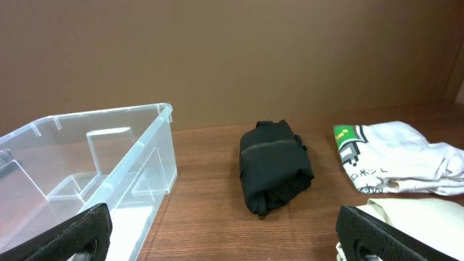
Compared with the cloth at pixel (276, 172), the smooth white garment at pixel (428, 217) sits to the right in the photo.
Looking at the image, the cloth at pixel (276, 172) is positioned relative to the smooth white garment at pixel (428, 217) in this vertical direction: up.
